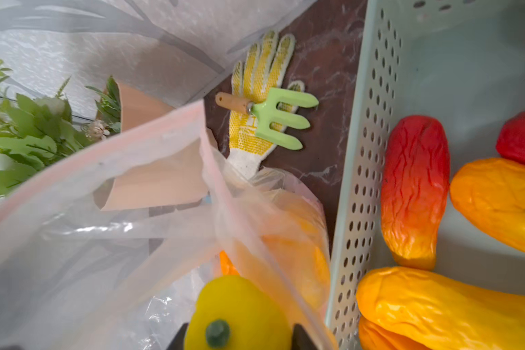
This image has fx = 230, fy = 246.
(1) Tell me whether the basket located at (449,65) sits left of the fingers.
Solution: No.
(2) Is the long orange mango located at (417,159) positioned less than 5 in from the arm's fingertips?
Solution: No.
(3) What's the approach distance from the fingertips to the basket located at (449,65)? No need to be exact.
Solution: 7 in.
